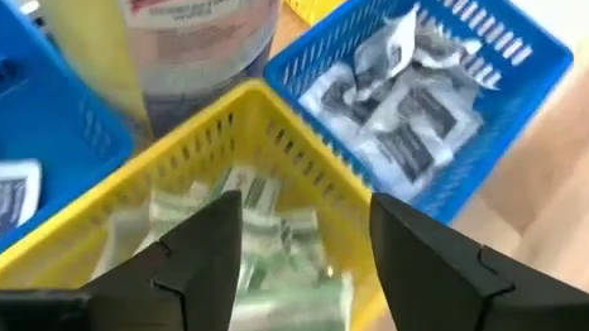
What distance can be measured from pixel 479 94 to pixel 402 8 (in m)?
0.080

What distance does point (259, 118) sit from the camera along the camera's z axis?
0.672 ft

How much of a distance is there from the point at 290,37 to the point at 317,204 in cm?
12.4

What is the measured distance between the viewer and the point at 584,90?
12.15 inches

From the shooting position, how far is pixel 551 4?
0.334 meters

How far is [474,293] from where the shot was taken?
0.063 m

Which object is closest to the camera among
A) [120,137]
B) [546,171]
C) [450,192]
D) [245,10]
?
[245,10]

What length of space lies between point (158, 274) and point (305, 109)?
5.47 inches

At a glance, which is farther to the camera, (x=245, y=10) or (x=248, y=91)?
(x=248, y=91)

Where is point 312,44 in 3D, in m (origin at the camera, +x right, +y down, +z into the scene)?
(0.009, -0.063, 0.213)

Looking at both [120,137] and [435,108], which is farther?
[435,108]

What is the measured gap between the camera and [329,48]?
23.5 centimetres

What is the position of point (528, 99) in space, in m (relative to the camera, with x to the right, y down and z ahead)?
(0.129, -0.037, 0.230)

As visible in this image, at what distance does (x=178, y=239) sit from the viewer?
0.076 meters

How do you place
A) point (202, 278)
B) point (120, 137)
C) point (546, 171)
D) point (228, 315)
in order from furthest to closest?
point (546, 171) → point (120, 137) → point (228, 315) → point (202, 278)

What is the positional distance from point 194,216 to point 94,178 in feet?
0.322

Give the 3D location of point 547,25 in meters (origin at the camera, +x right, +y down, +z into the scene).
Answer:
(0.199, -0.110, 0.325)

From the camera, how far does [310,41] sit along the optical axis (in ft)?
0.681

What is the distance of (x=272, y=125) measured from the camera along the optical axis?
0.203 metres

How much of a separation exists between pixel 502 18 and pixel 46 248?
272mm

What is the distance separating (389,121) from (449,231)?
0.157 meters

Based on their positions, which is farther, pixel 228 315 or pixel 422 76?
pixel 422 76

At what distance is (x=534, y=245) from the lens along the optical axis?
257 mm
